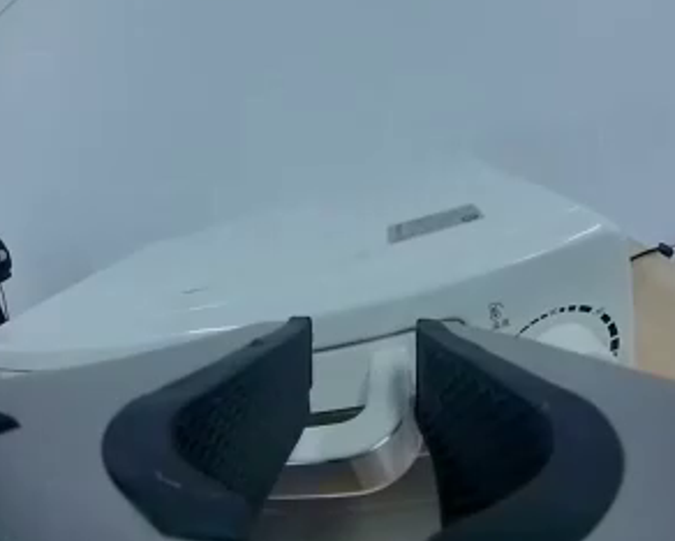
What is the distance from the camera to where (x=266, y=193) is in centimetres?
108.7

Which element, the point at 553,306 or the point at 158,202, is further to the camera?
the point at 158,202

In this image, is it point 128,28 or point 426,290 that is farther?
point 128,28

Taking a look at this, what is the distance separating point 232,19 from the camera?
0.87m

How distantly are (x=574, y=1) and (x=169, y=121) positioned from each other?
1367mm

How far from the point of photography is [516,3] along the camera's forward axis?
72.2 cm

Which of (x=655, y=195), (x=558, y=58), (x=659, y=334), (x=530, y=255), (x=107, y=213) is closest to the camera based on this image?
(x=530, y=255)

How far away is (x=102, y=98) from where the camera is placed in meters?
1.06

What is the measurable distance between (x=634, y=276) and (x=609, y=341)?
472 mm

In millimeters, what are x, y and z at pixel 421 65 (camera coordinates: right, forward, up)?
(241, 848, 565)

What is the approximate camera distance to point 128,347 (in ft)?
0.56

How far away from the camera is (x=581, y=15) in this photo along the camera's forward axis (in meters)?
0.70

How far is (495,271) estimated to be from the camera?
0.411 feet

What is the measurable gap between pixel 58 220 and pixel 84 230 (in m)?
0.17

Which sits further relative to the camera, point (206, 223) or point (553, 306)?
point (206, 223)

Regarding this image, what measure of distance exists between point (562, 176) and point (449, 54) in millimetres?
512

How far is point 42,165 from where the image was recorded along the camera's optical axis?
1234 millimetres

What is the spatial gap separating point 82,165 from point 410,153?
125.2 centimetres

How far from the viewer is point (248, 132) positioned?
3.331 feet

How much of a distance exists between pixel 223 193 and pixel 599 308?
1.13 metres

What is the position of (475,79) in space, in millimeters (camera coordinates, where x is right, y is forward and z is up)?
(396, 840, 521)

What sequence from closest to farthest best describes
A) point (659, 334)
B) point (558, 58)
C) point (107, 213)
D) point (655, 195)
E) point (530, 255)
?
point (530, 255) → point (659, 334) → point (558, 58) → point (655, 195) → point (107, 213)

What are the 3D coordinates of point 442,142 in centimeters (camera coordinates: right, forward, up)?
(30.6, 93.2, 35.8)
